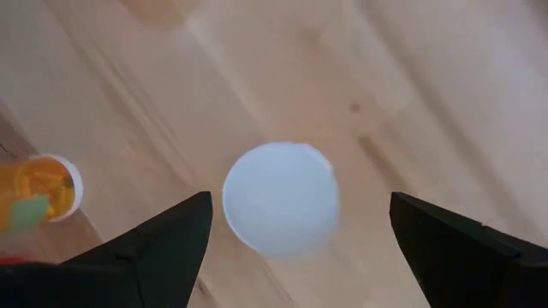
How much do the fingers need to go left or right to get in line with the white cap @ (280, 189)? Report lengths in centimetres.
left 1.0

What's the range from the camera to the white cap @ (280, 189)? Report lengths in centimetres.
10.5

